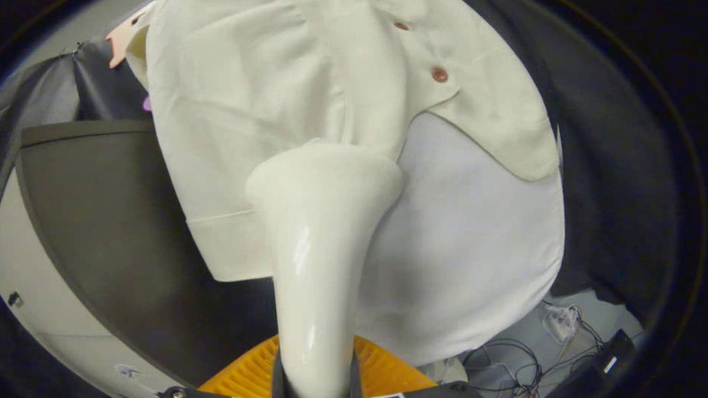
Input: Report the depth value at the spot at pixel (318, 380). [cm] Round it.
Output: ~8cm
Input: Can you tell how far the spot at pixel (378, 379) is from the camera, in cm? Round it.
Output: ~8cm
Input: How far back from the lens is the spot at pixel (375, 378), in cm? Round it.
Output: ~8cm
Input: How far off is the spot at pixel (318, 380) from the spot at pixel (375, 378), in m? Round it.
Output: ~0.03m
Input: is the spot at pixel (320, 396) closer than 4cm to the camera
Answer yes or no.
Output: no
